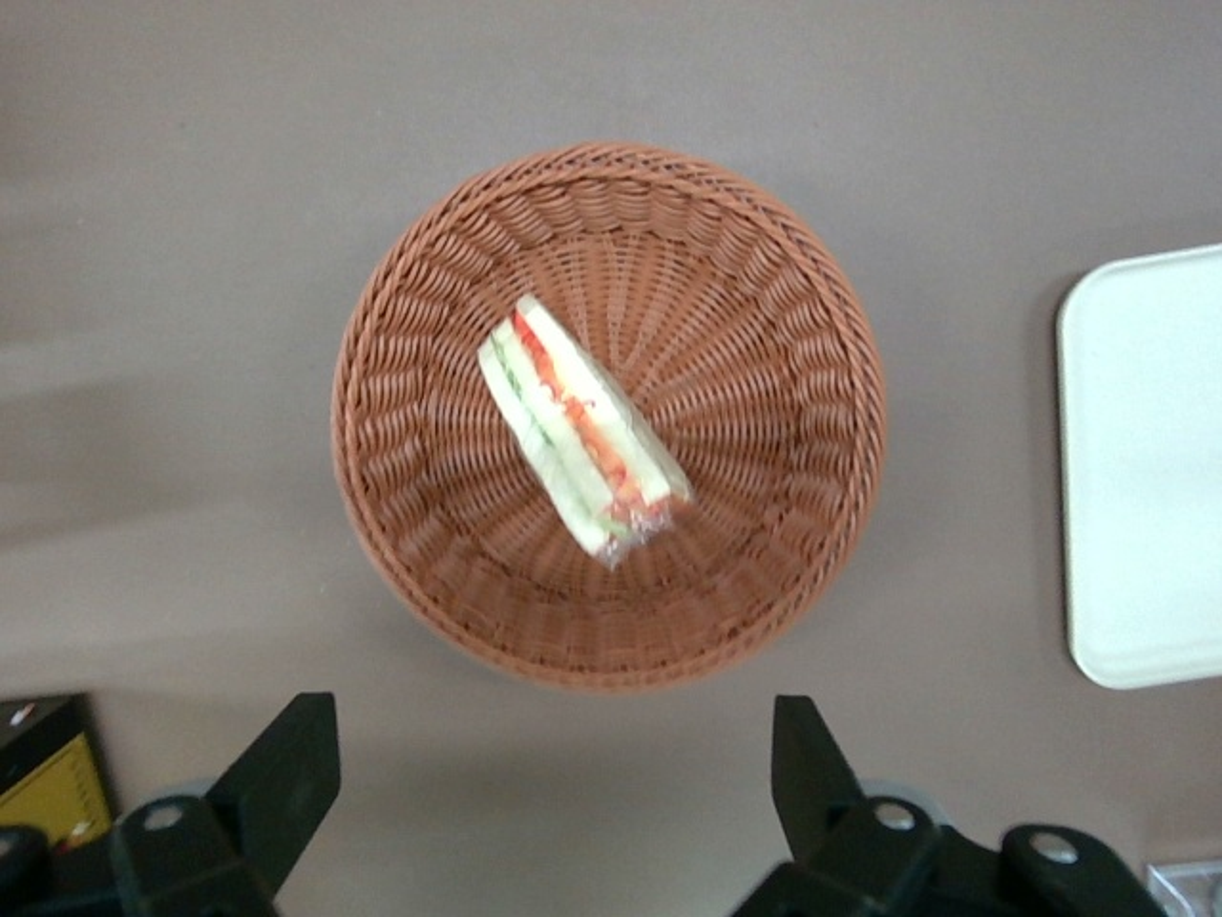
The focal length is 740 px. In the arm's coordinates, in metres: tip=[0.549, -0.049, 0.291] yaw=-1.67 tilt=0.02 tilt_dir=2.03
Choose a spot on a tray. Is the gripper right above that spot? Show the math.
Tray: at (1146, 469)
Spot straight below the gripper: (592, 523)
Error right in the image ≈ 0.332 m
Error up in the image ≈ -0.003 m
Image right, in the arm's axes = (cos(yaw), sin(yaw)) = (cos(-1.67), sin(-1.67)) = (-0.099, -0.995)
Image up, in the arm's axes = (-sin(yaw), cos(yaw)) = (0.995, -0.099)
Move = error right * image right + error up * image up = 0.332 * (-0.099, -0.995) + (-0.003) * (0.995, -0.099) = (-0.036, -0.330) m
Target = tip + move = (0.549, -0.049) + (-0.036, -0.330) = (0.513, -0.379) m
Distance to move = sqrt((-0.036)^2 + (-0.330)^2) = 0.332 m
Lined up (within 0.02 m)? 0.332 >= 0.02, so no
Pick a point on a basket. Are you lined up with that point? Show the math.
Basket: at (736, 344)
Spot straight below the gripper: (592, 523)
Error right in the image ≈ 0.078 m
Error up in the image ≈ 0.074 m
Image right, in the arm's axes = (cos(yaw), sin(yaw)) = (cos(-1.67), sin(-1.67)) = (-0.099, -0.995)
Image up, in the arm's axes = (-sin(yaw), cos(yaw)) = (0.995, -0.099)
Move = error right * image right + error up * image up = 0.078 * (-0.099, -0.995) + 0.074 * (0.995, -0.099) = (0.066, -0.085) m
Target = tip + move = (0.549, -0.049) + (0.066, -0.085) = (0.615, -0.134) m
Distance to move = sqrt(0.066^2 + (-0.085)^2) = 0.108 m
Lined up (within 0.02 m)? 0.108 >= 0.02, so no
